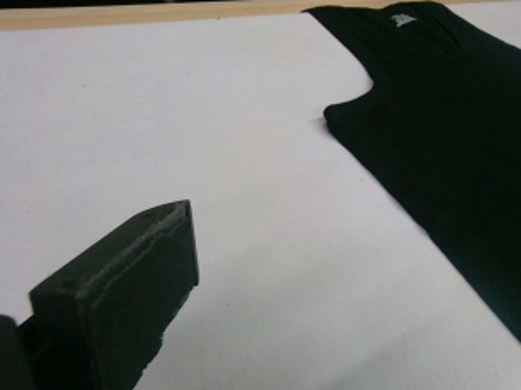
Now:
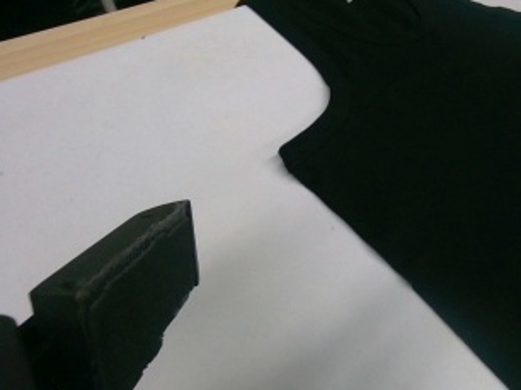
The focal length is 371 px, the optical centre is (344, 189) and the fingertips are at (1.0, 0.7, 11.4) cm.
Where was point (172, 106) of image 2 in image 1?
[234, 68]
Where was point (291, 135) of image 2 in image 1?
[336, 102]
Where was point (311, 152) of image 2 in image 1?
[352, 119]
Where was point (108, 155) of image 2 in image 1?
[173, 91]
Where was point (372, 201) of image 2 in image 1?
[401, 166]
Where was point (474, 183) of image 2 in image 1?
[495, 170]
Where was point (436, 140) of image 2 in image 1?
[464, 133]
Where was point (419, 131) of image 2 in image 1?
[450, 124]
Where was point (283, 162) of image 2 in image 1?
[326, 122]
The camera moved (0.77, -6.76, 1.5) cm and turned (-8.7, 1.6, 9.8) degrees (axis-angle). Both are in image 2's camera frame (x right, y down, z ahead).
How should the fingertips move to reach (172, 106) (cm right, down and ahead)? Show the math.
Same point in image 1: (234, 68)
Lens distortion: small
Corrected for the turn = (234, 68) rotated by (8.7, -1.6, -9.8) degrees = (190, 24)
Shift in y = 24 - 106 = -82 px
Pixels from centre = 24 - 189 = -165 px
Depth = (focal length * move down - pixels from centre * move ahead) / shift = (371 * (-6.76) - (-165) * 1.5) / (-82) = (-2507.96 - (-247.5)) / (-82) = -2260.46 / (-82) = 27.6 cm
Right of the camera = (x - centre x) * depth / focal length = (172 - 344) * 27.6 / 371 = -12.8 cm
Down from the camera = (y - centre y) * depth / focal length = (106 - 189) * 27.6 / 371 = -6.2 cm
Offset = (right, down, depth) - fingertips = (-12.8, -6.2, 27.6) - (1.0, 0.7, 11.4) = (-13.8, -6.9, 16.2) cm
Between the fingers? no
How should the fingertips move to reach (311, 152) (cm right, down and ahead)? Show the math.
Same point in image 1: (352, 119)
Lens distortion: small
Corrected for the turn = (352, 119) rotated by (8.7, -1.6, -9.8) degrees = (324, 59)
Shift in y = 59 - 152 = -93 px
Pixels from centre = 59 - 189 = -130 px
Depth = (focal length * move down - pixels from centre * move ahead) / shift = (371 * (-6.76) - (-130) * 1.5) / (-93) = (-2507.96 - (-195)) / (-93) = -2312.96 / (-93) = 24.9 cm
Right of the camera = (x - centre x) * depth / focal length = (311 - 344) * 24.9 / 371 = -2.2 cm
Down from the camera = (y - centre y) * depth / focal length = (152 - 189) * 24.9 / 371 = -2.5 cm
Offset = (right, down, depth) - fingertips = (-2.2, -2.5, 24.9) - (1.0, 0.7, 11.4) = (-3.2, -3.2, 13.5) cm
Between the fingers? no
